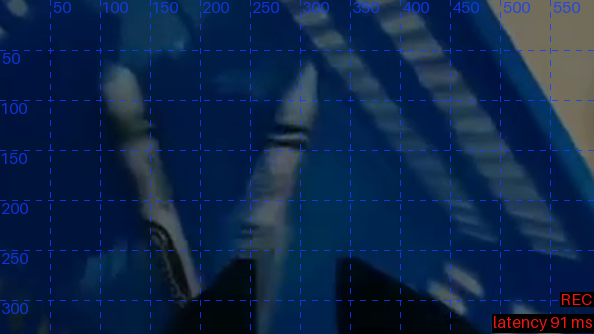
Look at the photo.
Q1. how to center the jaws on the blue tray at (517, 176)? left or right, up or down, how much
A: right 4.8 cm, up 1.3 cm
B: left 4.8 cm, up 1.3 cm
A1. A

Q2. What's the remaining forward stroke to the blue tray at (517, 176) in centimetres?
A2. 2.4 cm

